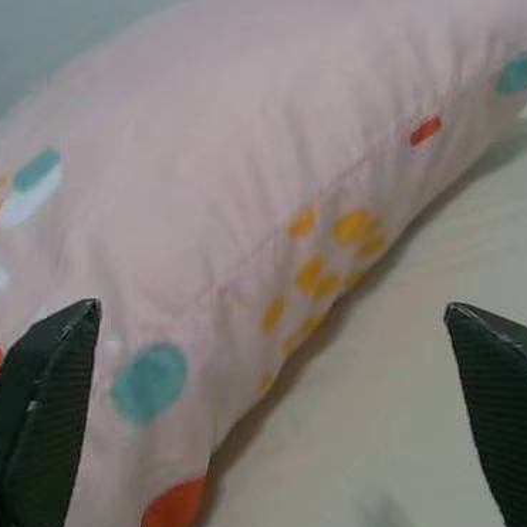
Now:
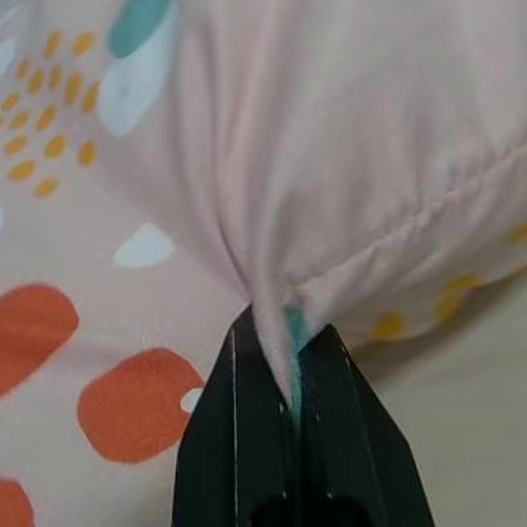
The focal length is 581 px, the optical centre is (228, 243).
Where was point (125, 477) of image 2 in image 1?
hidden
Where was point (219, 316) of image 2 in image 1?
hidden
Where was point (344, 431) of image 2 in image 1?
on the gripper
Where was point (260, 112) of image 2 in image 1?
[81, 242]
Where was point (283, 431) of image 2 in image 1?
on the gripper
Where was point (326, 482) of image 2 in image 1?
on the gripper
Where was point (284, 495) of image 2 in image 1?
on the gripper
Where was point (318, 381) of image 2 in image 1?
on the gripper
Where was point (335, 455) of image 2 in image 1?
on the gripper
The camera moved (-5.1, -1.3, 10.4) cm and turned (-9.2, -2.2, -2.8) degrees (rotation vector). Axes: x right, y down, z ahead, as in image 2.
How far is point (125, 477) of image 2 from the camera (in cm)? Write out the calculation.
Same point in image 1: hidden, so can't triangulate
Depth by eye ≈ 11.5 cm
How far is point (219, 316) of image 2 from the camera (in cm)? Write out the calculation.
Same point in image 1: hidden, so can't triangulate
Depth by eye ≈ 11.8 cm
